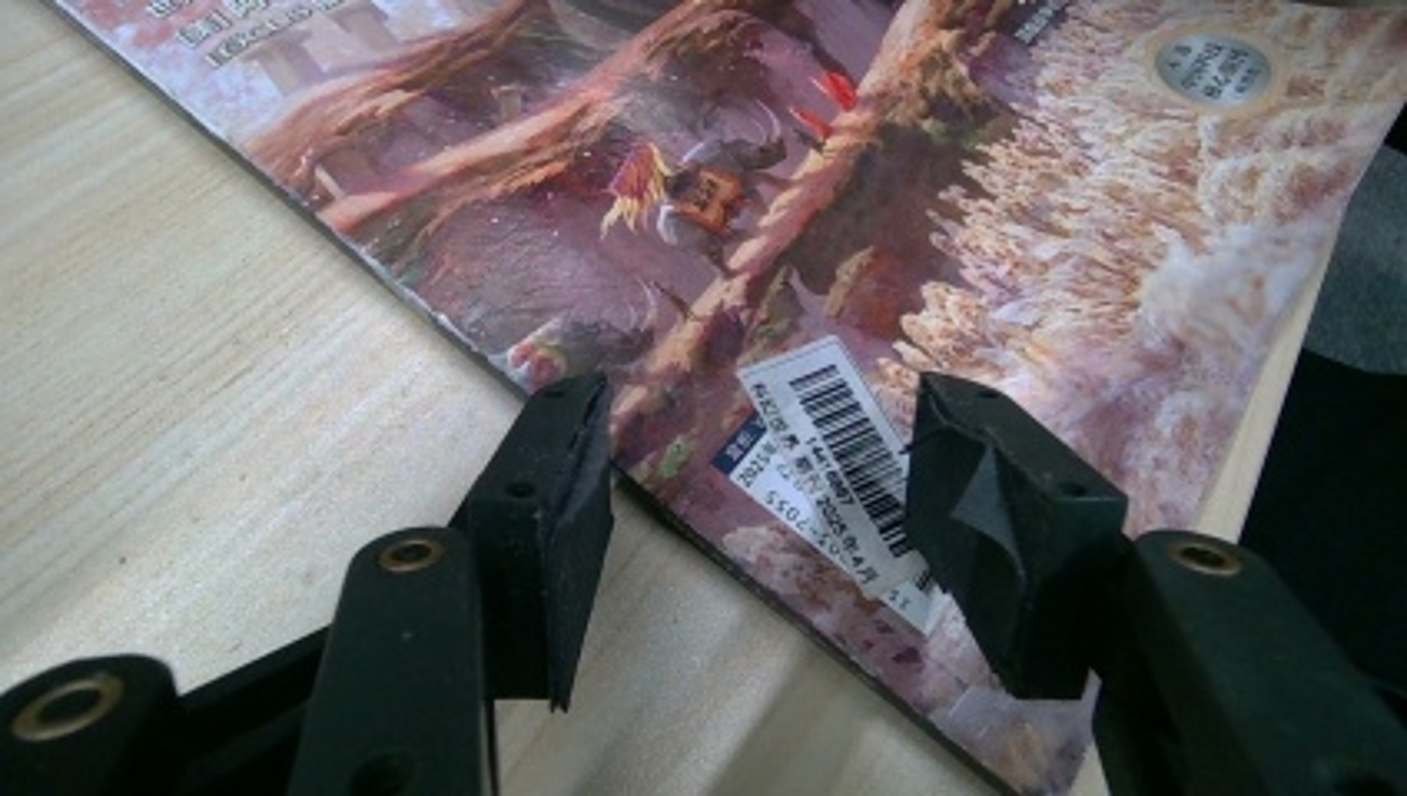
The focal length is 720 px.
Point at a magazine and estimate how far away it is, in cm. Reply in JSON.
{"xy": [764, 207], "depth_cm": 13.3}
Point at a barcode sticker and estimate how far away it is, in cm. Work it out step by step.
Position in the image: (824, 419)
Edges: (791, 356), (908, 579)
Size in pixels = √((908 - 791)² + (579 - 356)²) = 252 px
True size ≈ 4.0 cm
Distance = focal length × true size / size in pixels = 720 × 4.0 / 252 = 11.4 cm
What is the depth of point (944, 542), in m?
0.09
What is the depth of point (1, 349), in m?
0.11
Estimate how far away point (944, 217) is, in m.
0.14
